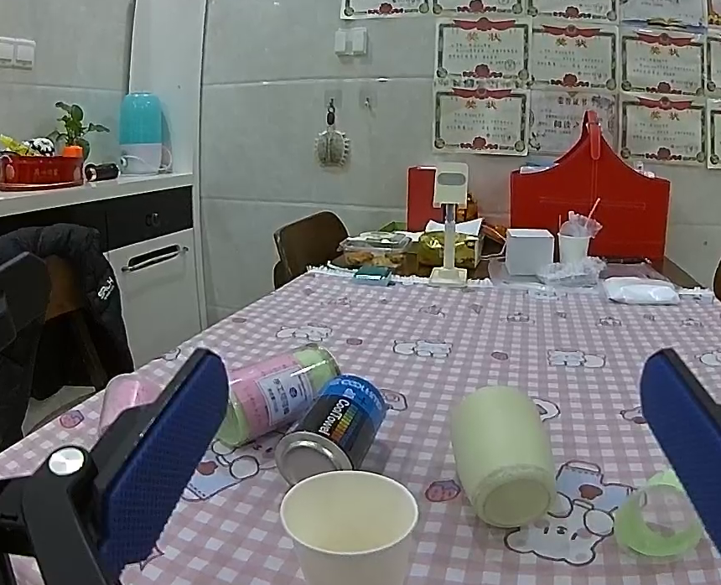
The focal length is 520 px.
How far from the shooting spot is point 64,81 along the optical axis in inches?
56.10

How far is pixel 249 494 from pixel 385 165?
1261 millimetres

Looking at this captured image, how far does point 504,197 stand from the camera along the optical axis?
4.719ft

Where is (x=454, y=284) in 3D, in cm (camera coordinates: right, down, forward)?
(18.1, -1.4, 99.1)

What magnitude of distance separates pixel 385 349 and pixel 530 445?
0.362 metres

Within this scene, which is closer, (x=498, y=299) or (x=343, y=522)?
(x=343, y=522)

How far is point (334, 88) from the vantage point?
4.966 feet

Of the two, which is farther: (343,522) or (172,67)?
(172,67)

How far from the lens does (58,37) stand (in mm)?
1349

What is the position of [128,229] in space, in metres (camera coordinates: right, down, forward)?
(-0.713, -0.168, 1.469)

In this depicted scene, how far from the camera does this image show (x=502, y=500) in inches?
13.34

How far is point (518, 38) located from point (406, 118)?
0.411 metres

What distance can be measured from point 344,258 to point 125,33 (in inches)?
51.89

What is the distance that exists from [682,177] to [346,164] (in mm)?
1018

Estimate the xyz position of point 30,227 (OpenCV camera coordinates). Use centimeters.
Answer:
(-77.9, -11.5, 103.2)

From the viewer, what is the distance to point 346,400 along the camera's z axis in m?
0.440

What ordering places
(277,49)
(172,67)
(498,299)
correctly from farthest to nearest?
(172,67), (277,49), (498,299)

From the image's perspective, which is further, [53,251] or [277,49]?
[277,49]

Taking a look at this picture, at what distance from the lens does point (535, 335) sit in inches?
29.18

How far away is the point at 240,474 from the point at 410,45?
1.340 metres

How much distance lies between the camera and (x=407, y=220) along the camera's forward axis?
1.549 metres

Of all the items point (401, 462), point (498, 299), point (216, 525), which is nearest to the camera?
point (216, 525)

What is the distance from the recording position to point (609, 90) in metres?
1.256
